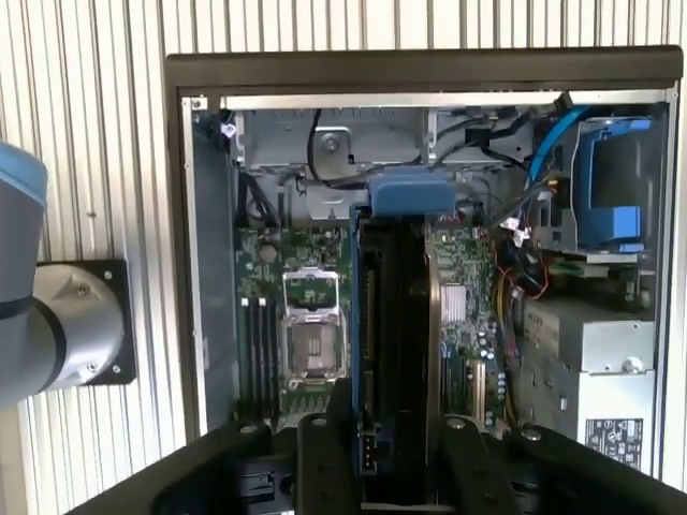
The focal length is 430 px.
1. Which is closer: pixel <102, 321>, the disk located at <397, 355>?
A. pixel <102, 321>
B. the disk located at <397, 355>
B
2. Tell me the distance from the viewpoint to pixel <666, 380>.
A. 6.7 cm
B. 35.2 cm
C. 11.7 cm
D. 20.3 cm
B
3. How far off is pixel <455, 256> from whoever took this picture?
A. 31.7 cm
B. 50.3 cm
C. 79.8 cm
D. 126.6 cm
B
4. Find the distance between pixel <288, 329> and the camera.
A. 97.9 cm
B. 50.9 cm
B
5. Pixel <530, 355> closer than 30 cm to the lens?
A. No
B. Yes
A
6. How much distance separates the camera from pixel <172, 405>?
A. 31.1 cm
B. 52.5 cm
B
